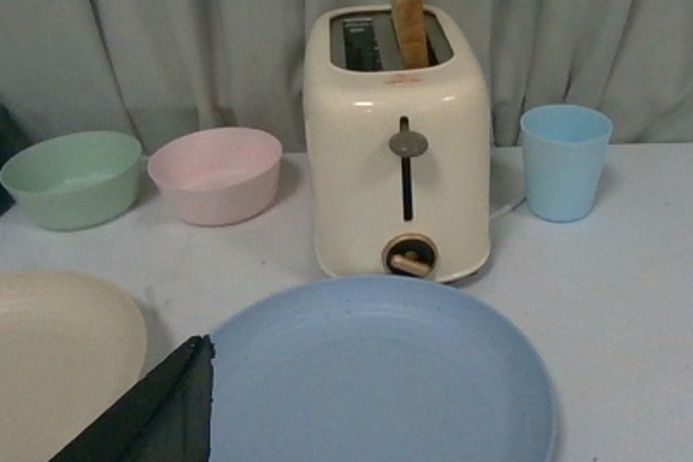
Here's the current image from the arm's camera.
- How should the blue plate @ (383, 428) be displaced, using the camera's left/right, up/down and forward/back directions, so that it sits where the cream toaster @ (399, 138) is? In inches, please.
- Right 0.3 inches, up 6.8 inches and forward 1.3 inches
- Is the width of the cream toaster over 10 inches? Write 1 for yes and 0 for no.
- 0
